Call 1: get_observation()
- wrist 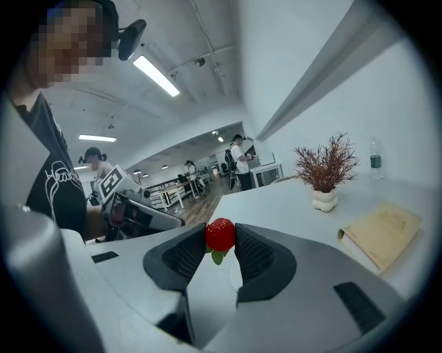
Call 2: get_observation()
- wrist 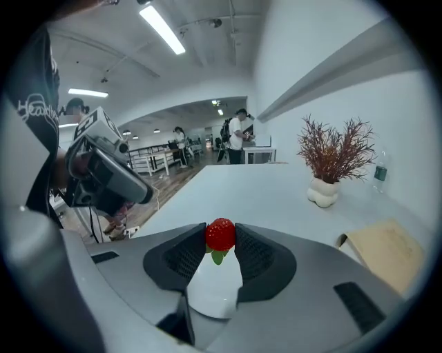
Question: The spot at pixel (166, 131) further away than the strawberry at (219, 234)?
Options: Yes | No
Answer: Yes

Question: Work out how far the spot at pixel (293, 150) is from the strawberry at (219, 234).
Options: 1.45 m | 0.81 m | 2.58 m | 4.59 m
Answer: 1.45 m

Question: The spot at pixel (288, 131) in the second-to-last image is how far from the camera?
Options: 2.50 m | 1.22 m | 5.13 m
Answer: 1.22 m

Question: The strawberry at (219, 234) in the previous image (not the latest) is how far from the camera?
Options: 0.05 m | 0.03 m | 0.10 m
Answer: 0.10 m

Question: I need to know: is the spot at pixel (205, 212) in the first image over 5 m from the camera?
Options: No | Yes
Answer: No

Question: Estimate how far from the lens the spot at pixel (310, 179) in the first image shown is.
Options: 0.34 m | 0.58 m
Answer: 0.34 m

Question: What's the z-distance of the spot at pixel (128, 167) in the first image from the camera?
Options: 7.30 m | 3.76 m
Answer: 3.76 m

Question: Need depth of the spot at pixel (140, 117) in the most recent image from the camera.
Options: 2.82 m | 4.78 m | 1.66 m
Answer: 2.82 m

